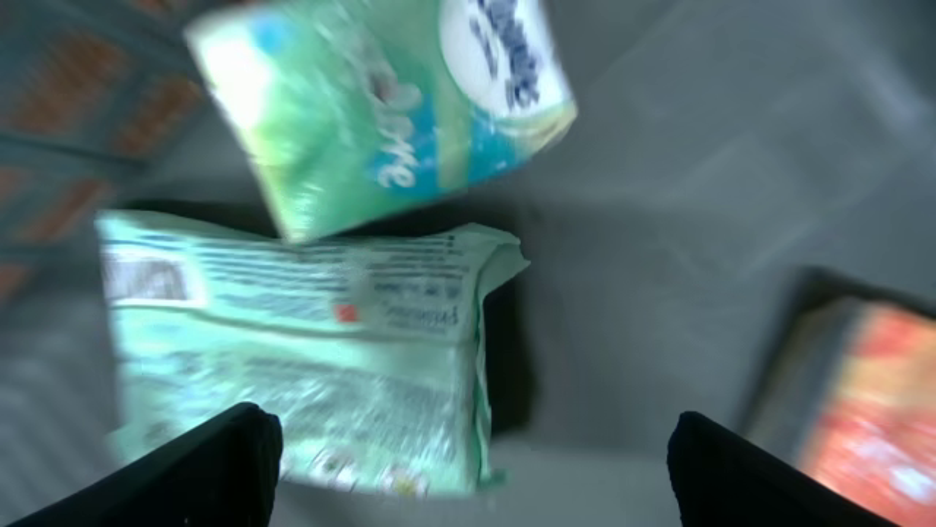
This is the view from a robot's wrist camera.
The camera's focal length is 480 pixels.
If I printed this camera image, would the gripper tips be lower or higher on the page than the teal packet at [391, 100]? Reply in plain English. In the camera image, the gripper tips appear lower than the teal packet at [391, 100].
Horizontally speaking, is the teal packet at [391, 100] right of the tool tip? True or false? False
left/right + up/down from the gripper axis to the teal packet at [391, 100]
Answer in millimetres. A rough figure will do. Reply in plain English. The alignment correction needed for the teal packet at [391, 100] in the end effector's frame is 17 millimetres to the left and 59 millimetres up.
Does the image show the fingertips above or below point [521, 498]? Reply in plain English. The fingertips appear above point [521, 498] in the image.
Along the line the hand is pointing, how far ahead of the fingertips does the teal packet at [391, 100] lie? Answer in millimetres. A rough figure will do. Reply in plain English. The axial distance from the jaws to the teal packet at [391, 100] is 40 millimetres.
